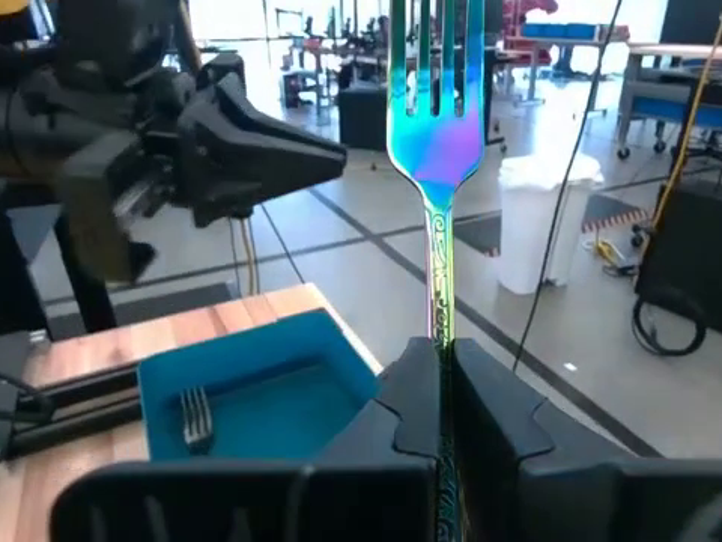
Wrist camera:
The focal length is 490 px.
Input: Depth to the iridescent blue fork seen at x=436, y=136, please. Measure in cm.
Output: The camera is 11.1 centimetres from the iridescent blue fork seen at x=436, y=136.
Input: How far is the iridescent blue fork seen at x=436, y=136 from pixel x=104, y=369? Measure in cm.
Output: That's roughly 52.5 centimetres.
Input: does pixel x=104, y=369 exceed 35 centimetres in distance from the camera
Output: Yes
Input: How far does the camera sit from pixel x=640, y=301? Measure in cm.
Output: I'd estimate 199.2 centimetres.
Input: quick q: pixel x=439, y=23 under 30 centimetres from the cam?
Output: Yes
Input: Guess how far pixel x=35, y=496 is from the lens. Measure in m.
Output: About 0.417 metres from the camera.
